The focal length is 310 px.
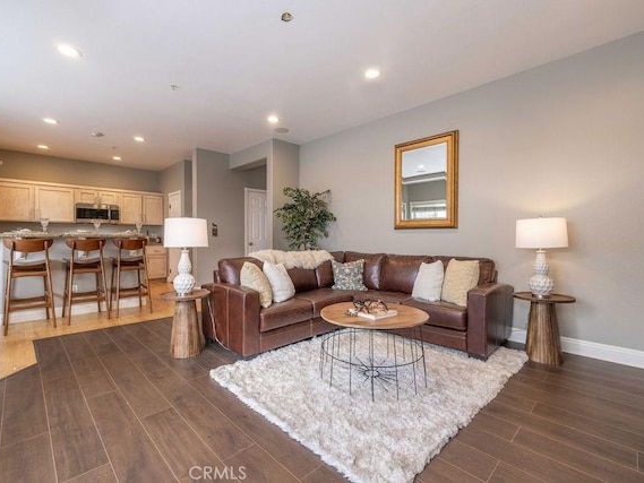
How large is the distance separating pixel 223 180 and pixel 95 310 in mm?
3033

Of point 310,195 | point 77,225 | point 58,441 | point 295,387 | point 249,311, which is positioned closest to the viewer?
point 58,441

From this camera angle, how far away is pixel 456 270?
3140mm

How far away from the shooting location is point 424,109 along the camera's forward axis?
3.96 m

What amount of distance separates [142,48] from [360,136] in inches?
117

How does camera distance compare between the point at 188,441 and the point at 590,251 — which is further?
the point at 590,251

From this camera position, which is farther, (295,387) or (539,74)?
(539,74)

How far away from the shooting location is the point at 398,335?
3.32 metres

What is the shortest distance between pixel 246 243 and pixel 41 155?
4.52 metres

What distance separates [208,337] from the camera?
3.17 metres

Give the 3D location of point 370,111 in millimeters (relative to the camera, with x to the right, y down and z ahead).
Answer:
(652, -1762, 4167)

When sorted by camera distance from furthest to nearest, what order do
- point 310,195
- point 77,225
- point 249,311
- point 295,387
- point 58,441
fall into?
point 77,225 → point 310,195 → point 249,311 → point 295,387 → point 58,441

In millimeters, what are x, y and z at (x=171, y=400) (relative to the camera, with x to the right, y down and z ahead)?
(-1030, 1088, 2062)

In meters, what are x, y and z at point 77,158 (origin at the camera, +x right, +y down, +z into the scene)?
(-5.27, -1.78, 6.45)

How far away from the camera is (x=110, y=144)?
5431 mm

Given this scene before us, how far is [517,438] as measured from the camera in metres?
1.72

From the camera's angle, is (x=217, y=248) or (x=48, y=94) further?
(x=217, y=248)

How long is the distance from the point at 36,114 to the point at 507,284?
6.28m

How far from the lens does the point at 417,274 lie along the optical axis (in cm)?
360

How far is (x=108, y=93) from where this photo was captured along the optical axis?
347 cm

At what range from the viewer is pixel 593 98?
2.87 meters

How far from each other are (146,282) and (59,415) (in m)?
2.72

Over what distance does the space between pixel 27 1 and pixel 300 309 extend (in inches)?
123
